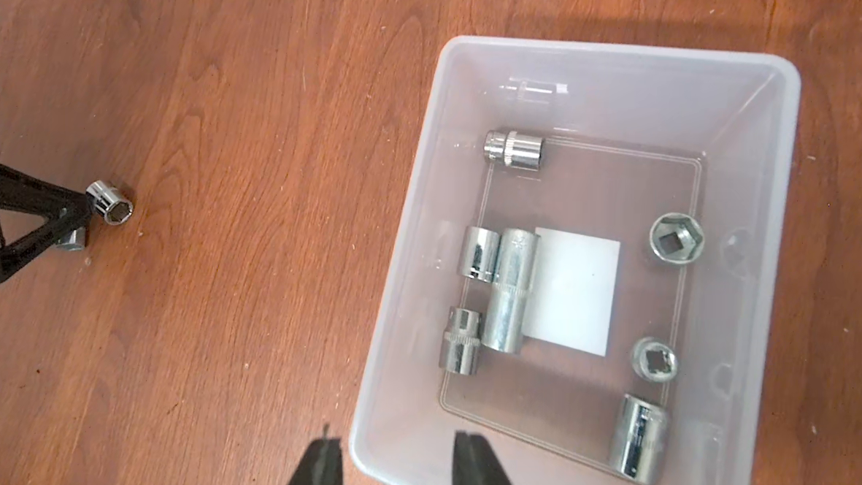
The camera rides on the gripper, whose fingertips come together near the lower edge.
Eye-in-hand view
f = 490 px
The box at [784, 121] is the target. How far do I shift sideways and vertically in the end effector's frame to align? right by 10.9 cm, up by 4.1 cm
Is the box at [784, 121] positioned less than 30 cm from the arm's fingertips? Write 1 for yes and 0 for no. 1
